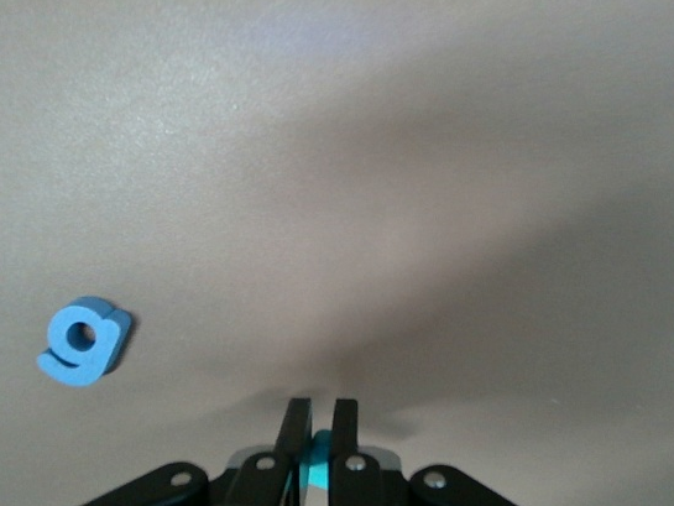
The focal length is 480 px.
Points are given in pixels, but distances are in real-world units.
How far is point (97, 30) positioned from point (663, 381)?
9.06 inches

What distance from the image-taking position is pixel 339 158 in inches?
6.17

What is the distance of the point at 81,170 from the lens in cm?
16.2

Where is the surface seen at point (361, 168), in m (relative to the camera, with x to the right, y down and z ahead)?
(0.008, -0.028, 0.157)

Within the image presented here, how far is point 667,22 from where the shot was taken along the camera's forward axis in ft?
0.458

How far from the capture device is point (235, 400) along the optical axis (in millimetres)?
185

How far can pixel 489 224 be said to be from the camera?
16.0 cm

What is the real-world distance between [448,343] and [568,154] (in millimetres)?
77

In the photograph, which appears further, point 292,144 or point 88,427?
point 88,427

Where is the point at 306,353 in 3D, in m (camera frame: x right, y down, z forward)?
(-0.011, 0.037, 0.177)

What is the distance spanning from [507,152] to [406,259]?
48 mm

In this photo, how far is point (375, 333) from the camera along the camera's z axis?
0.569 feet

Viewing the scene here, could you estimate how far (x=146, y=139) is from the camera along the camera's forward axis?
15.9 cm

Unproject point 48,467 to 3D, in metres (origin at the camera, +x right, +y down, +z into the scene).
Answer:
(-0.117, 0.087, 0.198)

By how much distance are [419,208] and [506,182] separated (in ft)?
0.097

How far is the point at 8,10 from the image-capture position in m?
0.150

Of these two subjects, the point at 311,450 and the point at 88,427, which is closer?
the point at 311,450

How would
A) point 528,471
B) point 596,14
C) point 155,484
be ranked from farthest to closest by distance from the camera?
point 528,471, point 596,14, point 155,484

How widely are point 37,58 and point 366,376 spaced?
0.153 metres

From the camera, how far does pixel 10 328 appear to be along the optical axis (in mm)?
181

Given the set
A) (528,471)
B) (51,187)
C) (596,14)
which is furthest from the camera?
(528,471)

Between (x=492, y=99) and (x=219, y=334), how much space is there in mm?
124

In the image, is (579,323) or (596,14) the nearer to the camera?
(596,14)
